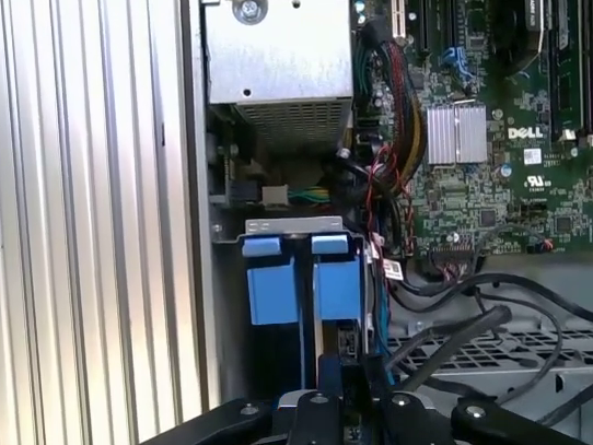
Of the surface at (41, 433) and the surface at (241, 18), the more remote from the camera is the surface at (41, 433).
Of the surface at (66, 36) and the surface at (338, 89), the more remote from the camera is the surface at (66, 36).
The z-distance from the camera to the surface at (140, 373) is 14.0 inches.
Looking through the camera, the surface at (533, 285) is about 12.8 inches away.
